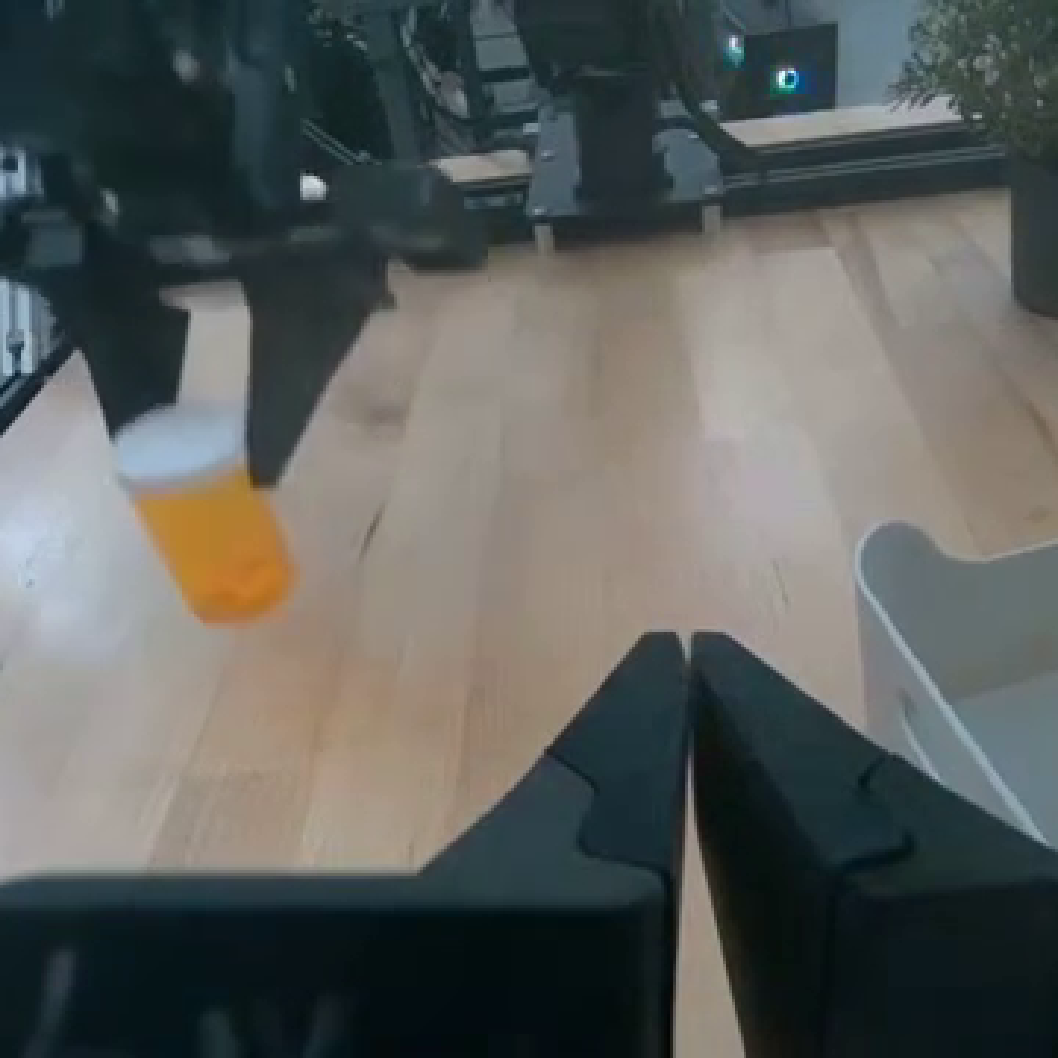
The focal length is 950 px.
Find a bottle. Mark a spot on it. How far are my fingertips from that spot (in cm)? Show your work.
Where the fingertips would meet: at (689, 691), depth ≈ 10.9 cm
Bottle: at (210, 527), depth ≈ 31.3 cm
Ahead = object depth - fingertip depth = 31.3 - 10.9 = 20.4 cm
Right of the fingertips ≈ -13.8 cm
Down from the fingertips ≈ -1.9 cm
Distance = √(ahead² + right² + down²) = √(20.4² + (-13.8)² + (-1.9)²) = 24.7 cm
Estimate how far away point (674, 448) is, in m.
0.42
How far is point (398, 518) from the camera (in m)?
0.41
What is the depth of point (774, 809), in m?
0.07
